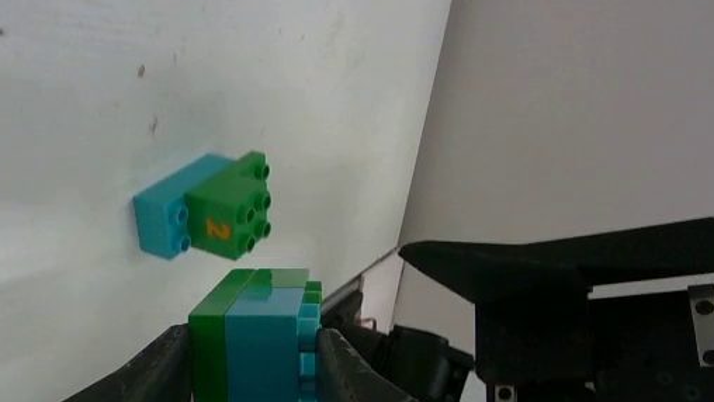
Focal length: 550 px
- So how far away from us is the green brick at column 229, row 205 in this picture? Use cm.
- It's about 26.1cm away.
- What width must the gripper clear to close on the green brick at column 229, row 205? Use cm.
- About 4.2cm, judging by the image.
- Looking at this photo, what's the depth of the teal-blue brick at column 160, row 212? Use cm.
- Estimated at 26.2cm.
